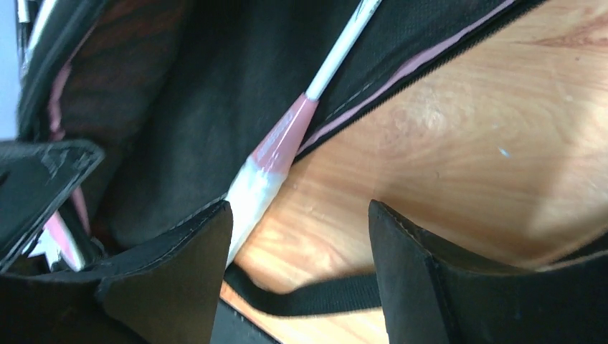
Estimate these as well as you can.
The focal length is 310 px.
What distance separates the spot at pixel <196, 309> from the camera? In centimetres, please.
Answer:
It's about 9.5 centimetres away.
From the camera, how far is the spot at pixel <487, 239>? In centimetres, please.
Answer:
Maybe 12.4 centimetres.
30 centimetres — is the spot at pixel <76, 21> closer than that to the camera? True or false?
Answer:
True
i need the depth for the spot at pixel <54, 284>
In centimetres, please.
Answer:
Looks like 4.4 centimetres.
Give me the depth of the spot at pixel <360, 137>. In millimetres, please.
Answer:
The depth is 153 millimetres.
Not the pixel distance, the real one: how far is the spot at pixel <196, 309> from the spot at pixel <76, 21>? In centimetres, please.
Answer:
Approximately 11.4 centimetres.
